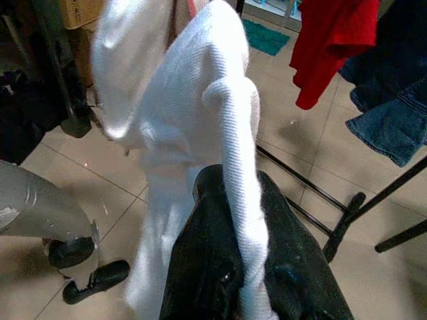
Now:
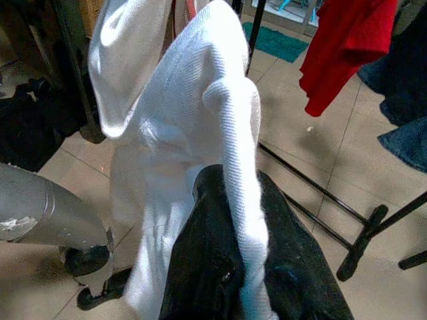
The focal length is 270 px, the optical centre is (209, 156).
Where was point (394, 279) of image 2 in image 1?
[371, 262]
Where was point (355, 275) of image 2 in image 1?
[335, 259]
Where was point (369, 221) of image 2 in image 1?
[348, 208]
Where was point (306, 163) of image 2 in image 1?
[288, 154]
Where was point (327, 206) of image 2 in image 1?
[308, 195]
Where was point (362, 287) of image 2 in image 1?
[341, 270]
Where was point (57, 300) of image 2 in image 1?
[42, 295]
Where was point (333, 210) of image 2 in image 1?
[314, 199]
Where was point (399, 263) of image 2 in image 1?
[375, 247]
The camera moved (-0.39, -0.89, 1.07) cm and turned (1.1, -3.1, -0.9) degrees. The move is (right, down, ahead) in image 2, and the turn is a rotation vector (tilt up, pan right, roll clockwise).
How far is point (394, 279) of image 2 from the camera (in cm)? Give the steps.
Same point in image 1: (371, 262)
Lens distortion: small
With the camera's turn undone = (371, 262) rotated by (-1.1, 3.1, 0.9) degrees = (391, 275)
Parallax in y = 275 - 279 = -4 px, too small to triangulate
Estimated depth ≈ 83.2 cm
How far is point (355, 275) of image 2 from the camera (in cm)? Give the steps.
Same point in image 1: (335, 259)
Lens distortion: small
With the camera's turn undone = (335, 259) rotated by (-1.1, 3.1, 0.9) degrees = (353, 270)
Parallax in y = 270 - 275 = -5 px, too small to triangulate
Estimated depth ≈ 82.9 cm
